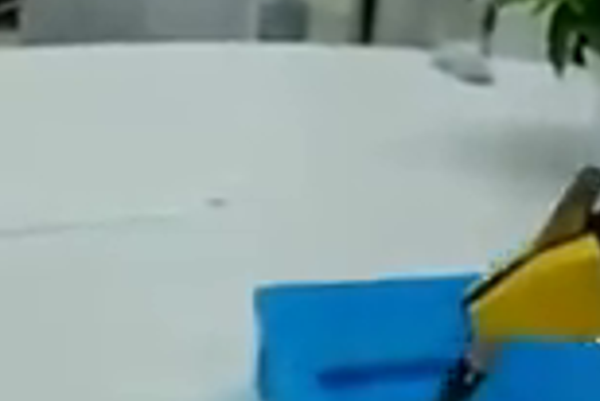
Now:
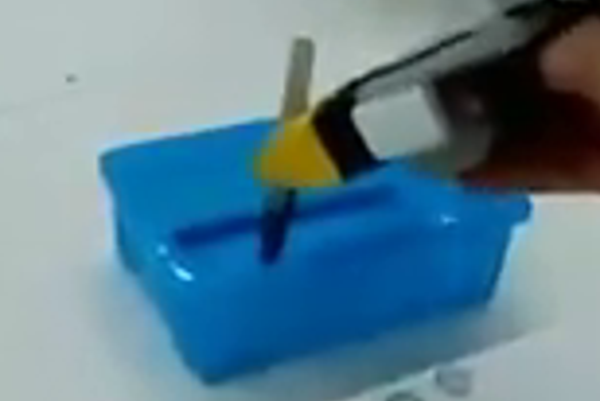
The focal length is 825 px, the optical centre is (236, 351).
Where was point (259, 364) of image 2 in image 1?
out of view
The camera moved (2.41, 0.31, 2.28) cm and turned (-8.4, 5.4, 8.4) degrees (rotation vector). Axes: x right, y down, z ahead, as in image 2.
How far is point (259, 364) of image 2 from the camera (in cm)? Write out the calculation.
Match in image 1: out of view, so can't triangulate
Depth ≈ 34.0 cm
